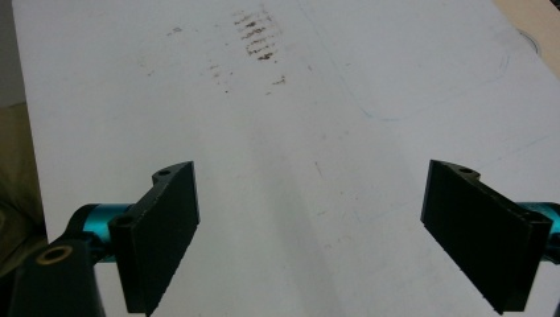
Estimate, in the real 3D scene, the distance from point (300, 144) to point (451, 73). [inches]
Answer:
Around 7.0in
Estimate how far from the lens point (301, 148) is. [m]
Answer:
Around 0.270m
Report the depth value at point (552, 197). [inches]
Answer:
Around 10.0in
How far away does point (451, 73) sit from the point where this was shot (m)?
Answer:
Around 0.297m
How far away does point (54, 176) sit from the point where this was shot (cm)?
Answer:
Around 26.2cm
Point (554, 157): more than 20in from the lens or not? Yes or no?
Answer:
No
